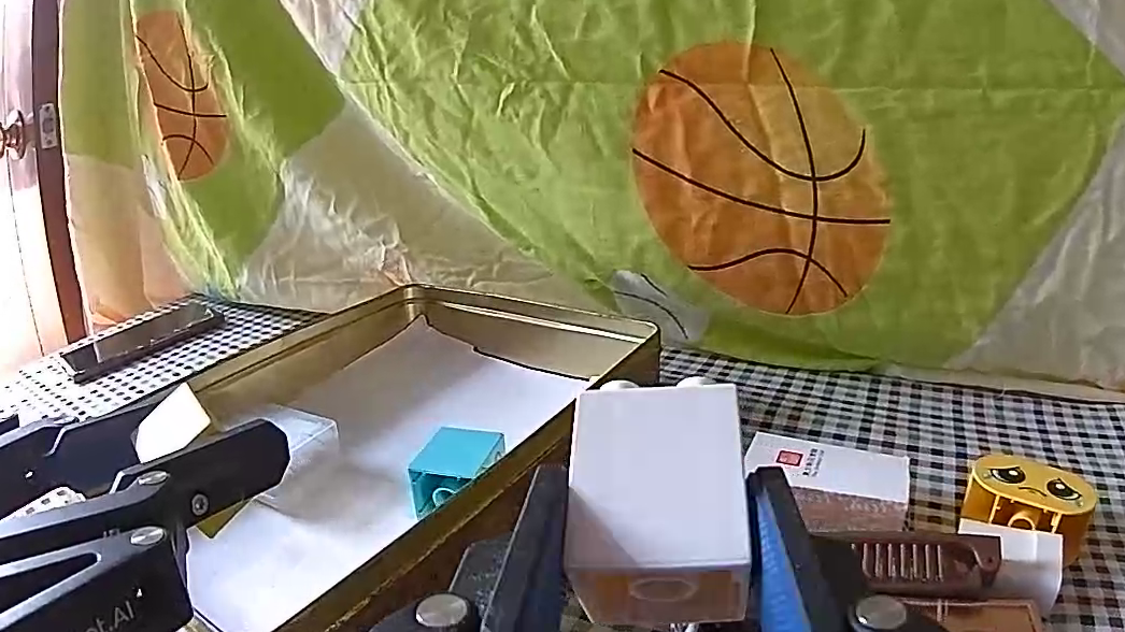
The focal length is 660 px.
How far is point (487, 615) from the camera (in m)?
0.078
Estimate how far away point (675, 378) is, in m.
0.424
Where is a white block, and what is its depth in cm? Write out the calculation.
Pixel: (656, 532)
Edges: (569, 506), (746, 505)
Size in pixels = √((746 − 569)² + (506 − 505)²) = 177 px
True size ≈ 3.1 cm
Depth = focal length × true size / size in pixels = 660 × 3.1 / 177 = 11.6 cm
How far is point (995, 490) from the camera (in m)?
0.250
